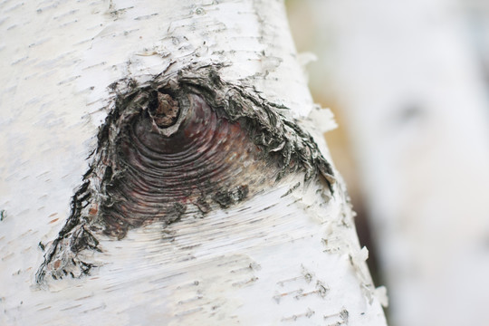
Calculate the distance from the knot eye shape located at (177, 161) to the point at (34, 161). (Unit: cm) It's about 6.0cm.
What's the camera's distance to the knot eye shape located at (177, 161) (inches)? That's 10.9in.
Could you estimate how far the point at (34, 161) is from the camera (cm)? About 29.1cm from the camera.
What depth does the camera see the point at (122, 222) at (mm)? 278mm, roughly.
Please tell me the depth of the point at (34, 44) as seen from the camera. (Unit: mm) It's roughly 304mm from the lens.
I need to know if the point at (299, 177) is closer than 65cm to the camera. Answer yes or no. yes
